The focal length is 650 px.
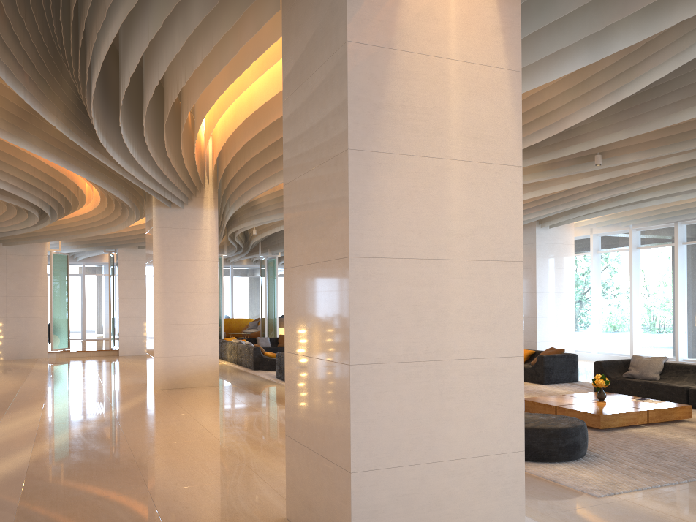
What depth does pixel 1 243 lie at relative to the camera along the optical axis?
2046cm

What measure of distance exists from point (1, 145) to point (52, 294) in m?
12.6

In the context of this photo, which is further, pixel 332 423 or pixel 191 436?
pixel 191 436

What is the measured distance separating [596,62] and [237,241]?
14602mm

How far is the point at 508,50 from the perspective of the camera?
4303mm

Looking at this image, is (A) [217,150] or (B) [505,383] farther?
(A) [217,150]

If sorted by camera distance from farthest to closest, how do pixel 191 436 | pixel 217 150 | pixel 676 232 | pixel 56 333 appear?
1. pixel 56 333
2. pixel 676 232
3. pixel 217 150
4. pixel 191 436

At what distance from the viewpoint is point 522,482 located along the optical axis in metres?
4.14

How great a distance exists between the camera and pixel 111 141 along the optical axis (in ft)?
27.5

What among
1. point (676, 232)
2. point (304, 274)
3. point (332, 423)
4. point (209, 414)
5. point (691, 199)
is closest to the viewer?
point (332, 423)

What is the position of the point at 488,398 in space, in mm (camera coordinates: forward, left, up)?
(4077, -897, -877)

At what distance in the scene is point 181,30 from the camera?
17.5 feet

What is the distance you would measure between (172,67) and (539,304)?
11.7m

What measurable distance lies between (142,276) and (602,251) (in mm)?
14391

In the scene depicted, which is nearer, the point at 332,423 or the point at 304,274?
the point at 332,423

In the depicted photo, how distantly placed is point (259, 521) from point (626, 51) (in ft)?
16.2

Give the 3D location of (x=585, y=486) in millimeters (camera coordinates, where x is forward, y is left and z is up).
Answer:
(5407, -2045, -1941)

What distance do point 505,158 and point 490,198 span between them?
0.30 meters

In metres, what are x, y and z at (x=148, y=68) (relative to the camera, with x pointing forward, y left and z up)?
(6.83, 2.03, 1.95)

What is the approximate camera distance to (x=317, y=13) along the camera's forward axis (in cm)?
431

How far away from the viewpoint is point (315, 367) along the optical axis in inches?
167

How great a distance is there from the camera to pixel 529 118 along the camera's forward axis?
293 inches

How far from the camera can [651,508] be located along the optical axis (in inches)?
190
